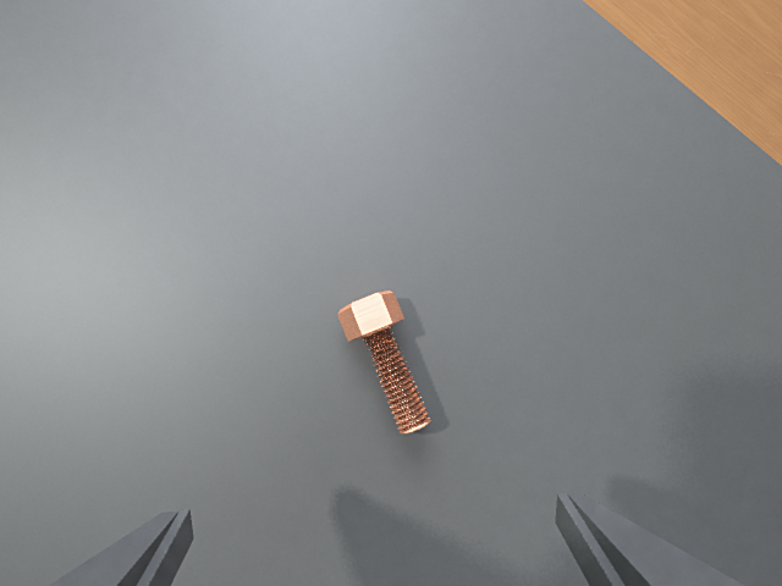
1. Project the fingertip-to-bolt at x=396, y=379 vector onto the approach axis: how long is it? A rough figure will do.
roughly 3 cm
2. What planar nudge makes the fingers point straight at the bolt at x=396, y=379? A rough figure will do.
right by 1 cm / up by 1 cm
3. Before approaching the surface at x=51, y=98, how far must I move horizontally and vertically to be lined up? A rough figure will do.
left by 8 cm / up by 7 cm
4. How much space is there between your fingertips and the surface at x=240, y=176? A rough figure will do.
roughly 9 cm
